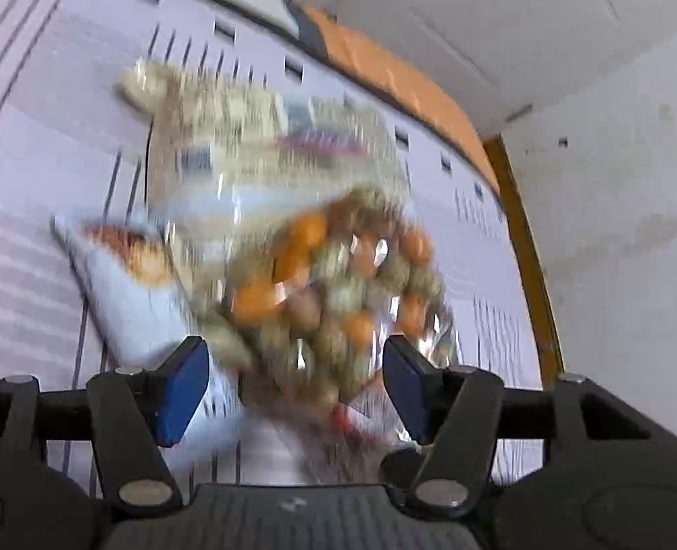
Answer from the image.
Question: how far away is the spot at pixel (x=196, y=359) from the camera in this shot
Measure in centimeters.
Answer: 12.3

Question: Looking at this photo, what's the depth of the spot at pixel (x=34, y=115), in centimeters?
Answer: 17.3

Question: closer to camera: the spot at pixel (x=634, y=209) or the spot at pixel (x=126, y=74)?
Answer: spot at pixel (x=126, y=74)

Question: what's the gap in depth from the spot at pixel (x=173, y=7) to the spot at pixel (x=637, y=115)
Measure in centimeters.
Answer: 104.7

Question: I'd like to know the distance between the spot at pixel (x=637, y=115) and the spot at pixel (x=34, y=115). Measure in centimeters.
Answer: 159.3

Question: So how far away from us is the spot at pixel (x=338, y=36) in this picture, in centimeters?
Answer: 39.6

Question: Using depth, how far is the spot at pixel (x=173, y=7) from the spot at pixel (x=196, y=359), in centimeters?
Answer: 22.8

